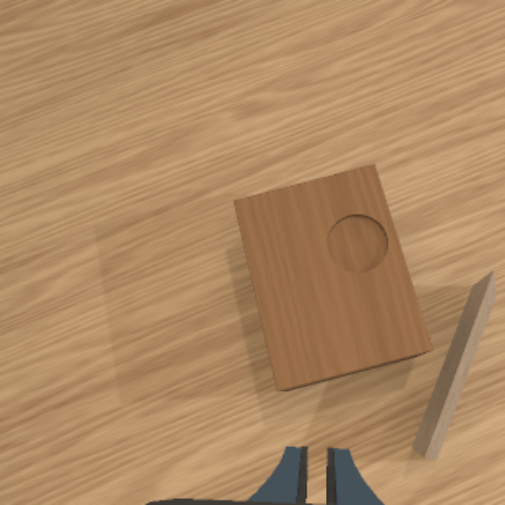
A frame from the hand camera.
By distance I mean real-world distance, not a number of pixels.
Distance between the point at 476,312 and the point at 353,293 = 70 millimeters
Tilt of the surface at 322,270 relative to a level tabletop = 0°
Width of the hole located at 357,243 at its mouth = 32 millimeters
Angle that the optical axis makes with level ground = 73°
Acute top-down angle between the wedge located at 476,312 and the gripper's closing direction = 68°
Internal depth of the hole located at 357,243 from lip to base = 4 millimeters
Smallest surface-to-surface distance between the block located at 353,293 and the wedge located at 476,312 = 16 millimeters
